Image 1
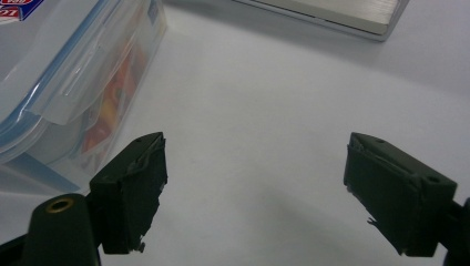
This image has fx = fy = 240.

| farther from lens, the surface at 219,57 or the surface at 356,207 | the surface at 219,57 |
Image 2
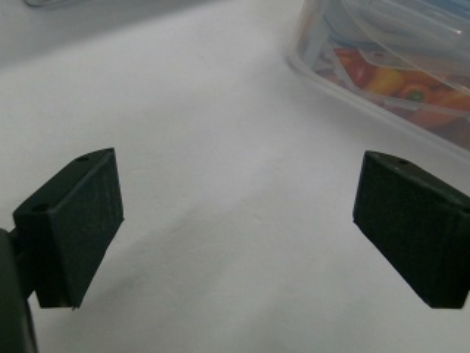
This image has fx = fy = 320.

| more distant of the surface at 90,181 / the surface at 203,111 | the surface at 203,111 |
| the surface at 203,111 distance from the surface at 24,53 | 10 centimetres |
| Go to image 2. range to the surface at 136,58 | 17 centimetres |
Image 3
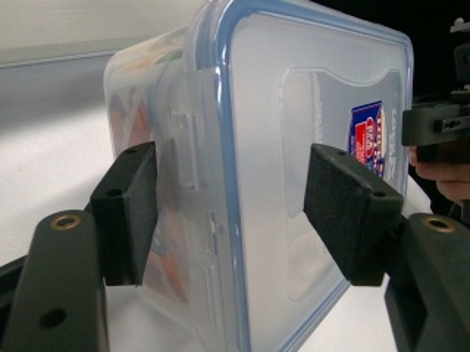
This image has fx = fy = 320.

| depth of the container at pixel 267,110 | 11 centimetres |
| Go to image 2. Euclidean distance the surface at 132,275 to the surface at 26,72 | 12 centimetres |
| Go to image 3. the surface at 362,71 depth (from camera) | 18 centimetres |
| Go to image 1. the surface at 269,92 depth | 18 centimetres |
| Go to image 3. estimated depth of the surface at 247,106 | 10 centimetres |
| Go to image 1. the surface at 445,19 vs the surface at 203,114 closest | the surface at 203,114 |
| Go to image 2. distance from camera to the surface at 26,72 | 16 centimetres |
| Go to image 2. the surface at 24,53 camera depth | 16 centimetres |
